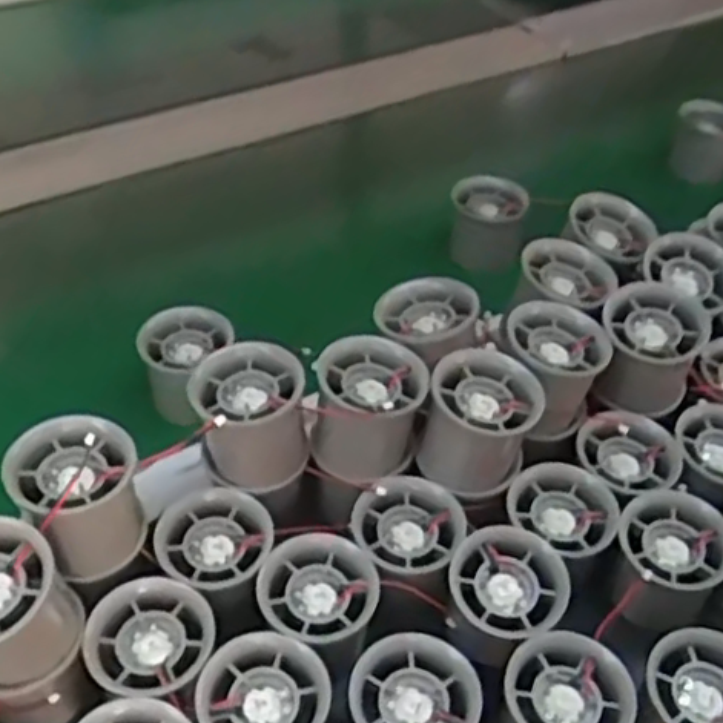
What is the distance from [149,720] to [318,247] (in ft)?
3.114

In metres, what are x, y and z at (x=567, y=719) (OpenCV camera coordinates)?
(0.091, 0.158, 0.401)

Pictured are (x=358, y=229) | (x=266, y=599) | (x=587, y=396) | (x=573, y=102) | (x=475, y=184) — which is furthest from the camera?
(x=358, y=229)

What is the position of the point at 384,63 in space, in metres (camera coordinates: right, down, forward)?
(0.024, -0.309, 0.948)

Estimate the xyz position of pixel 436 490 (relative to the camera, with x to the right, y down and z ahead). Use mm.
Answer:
(39, 67, 470)

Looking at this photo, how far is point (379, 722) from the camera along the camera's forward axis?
1.287ft

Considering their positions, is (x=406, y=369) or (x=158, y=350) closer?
(x=406, y=369)

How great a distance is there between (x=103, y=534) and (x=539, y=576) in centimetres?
20.9

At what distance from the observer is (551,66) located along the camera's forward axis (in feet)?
3.357

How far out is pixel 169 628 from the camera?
42.0 centimetres

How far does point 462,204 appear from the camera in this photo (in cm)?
67.9

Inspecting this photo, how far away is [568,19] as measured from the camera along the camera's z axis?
0.986 metres

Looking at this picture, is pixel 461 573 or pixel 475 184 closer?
pixel 461 573

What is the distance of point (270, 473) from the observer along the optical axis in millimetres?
472

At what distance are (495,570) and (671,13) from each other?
874 mm

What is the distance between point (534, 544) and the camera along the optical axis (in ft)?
1.466

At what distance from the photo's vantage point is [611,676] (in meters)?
0.406

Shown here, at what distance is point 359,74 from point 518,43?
7.34 inches

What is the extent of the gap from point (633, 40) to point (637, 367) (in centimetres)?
66.5

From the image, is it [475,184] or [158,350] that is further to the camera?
[475,184]

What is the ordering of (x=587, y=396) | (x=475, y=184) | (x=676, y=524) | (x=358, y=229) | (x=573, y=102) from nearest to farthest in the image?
(x=676, y=524), (x=587, y=396), (x=475, y=184), (x=573, y=102), (x=358, y=229)

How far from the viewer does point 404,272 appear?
132.0 centimetres

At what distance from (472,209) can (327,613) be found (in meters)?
0.349
